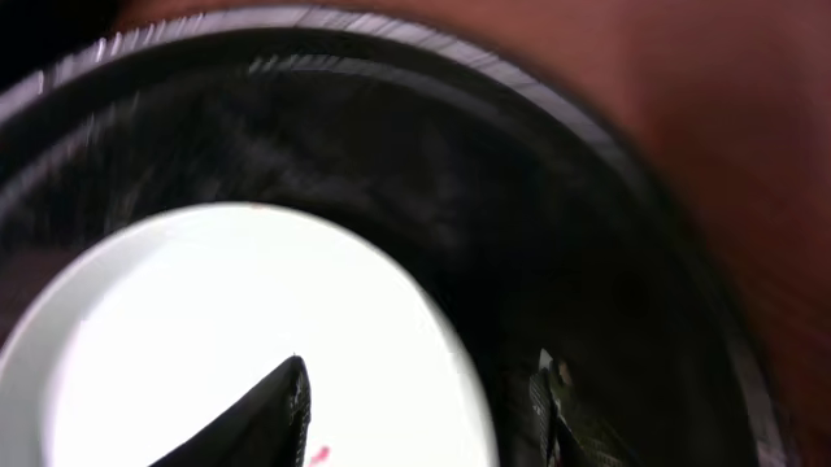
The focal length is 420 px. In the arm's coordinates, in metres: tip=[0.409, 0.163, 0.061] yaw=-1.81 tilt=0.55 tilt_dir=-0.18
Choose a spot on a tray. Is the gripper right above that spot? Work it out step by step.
Tray: pixel (557, 234)
Going straight down, the gripper lands at: (418, 343)
Offset right in the image ≈ 0.054 m
Offset up in the image ≈ 0.043 m
Image right, in the arm's axes = (cos(yaw), sin(yaw)) = (cos(-1.81), sin(-1.81)) = (-0.237, -0.972)
Image up, in the arm's axes = (-sin(yaw), cos(yaw)) = (0.972, -0.237)
Move = offset right × image right + offset up × image up = 0.054 × (-0.237, -0.972) + 0.043 × (0.972, -0.237) = (0.029, -0.063) m
New position = tip + move = (0.409, 0.163) + (0.029, -0.063) = (0.438, 0.100) m
Distance to move = √(0.029² + (-0.063)²) = 0.069 m
Lined up (within 0.02 m)? 0.069 ≥ 0.02, so no
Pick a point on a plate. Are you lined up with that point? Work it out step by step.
Plate: pixel (235, 339)
Going straight down, the gripper lands at: (418, 343)
Offset right in the image ≈ -0.070 m
Offset up in the image ≈ 0.001 m
Image right, in the arm's axes = (cos(yaw), sin(yaw)) = (cos(-1.81), sin(-1.81)) = (-0.237, -0.972)
Image up, in the arm's axes = (-sin(yaw), cos(yaw)) = (0.972, -0.237)
Move = offset right × image right + offset up × image up = -0.070 × (-0.237, -0.972) + 0.001 × (0.972, -0.237) = (0.018, 0.068) m
New position = tip + move = (0.409, 0.163) + (0.018, 0.068) = (0.427, 0.231) m
Distance to move = √(0.018² + 0.068²) = 0.070 m
Lined up (within 0.02 m)? 0.070 ≥ 0.02, so no
